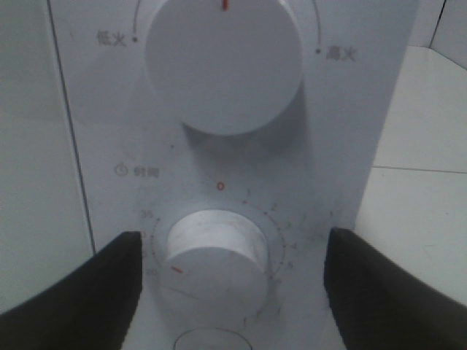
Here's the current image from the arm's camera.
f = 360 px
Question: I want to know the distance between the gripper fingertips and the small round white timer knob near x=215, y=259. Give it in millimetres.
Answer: ~9 millimetres

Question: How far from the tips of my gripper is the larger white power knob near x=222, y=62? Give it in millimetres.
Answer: ~65 millimetres

